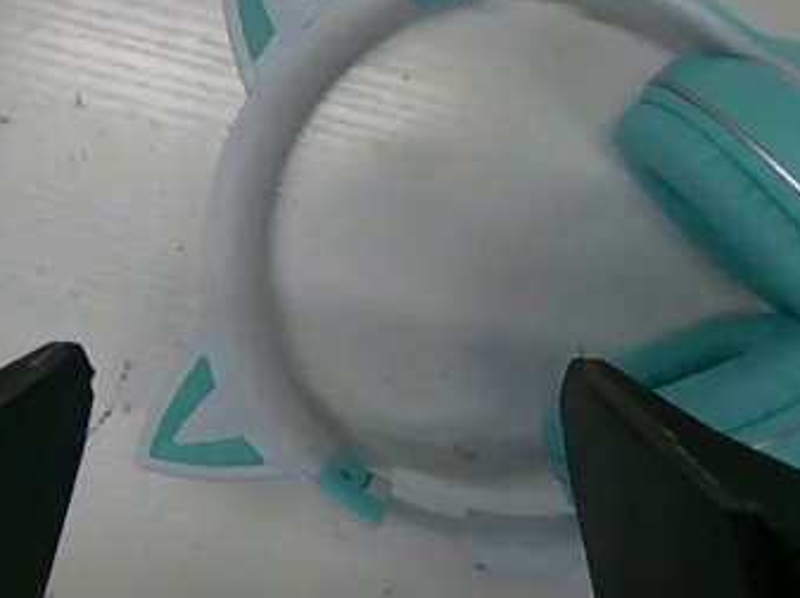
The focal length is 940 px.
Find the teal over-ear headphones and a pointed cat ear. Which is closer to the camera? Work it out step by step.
Teal over-ear headphones: pixel (767, 148), depth ~ 22.8 cm
Pointed cat ear: pixel (198, 428), depth ~ 28.8 cm
Depths: 22.8 < 28.8
Closer: teal over-ear headphones
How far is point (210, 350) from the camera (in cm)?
28.5
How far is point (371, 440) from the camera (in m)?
0.314
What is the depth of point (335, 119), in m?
0.302
